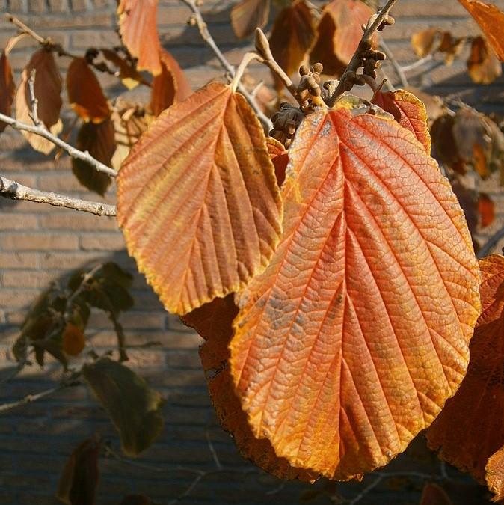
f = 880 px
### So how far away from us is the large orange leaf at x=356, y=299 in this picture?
About 28.8cm.

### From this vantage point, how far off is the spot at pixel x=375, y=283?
About 28.8cm.

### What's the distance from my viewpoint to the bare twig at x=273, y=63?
About 31.3cm.

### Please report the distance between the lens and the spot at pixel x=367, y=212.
About 28.9cm.

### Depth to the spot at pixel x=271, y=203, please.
About 28.0cm.

